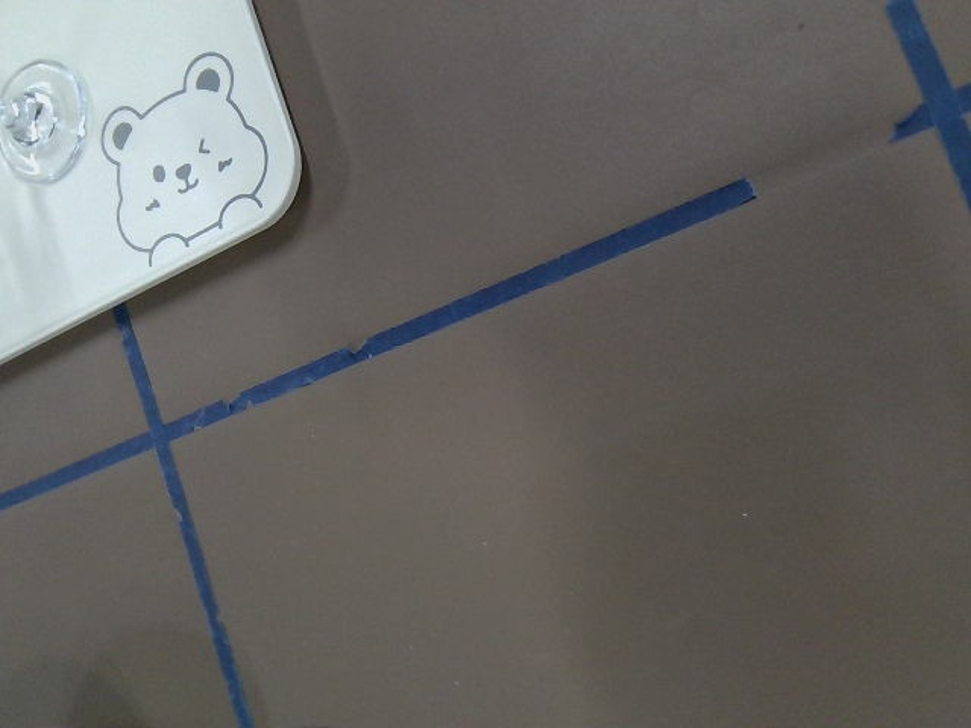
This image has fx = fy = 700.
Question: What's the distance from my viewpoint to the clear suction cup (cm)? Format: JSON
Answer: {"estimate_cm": 40.4}

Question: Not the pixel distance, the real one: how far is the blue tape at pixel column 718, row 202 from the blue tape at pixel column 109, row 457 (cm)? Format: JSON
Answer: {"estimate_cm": 35.1}

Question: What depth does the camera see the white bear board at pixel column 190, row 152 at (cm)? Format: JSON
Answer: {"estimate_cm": 37.4}

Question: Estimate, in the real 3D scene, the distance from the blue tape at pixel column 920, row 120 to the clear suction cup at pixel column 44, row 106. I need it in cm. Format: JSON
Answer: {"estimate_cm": 44.6}

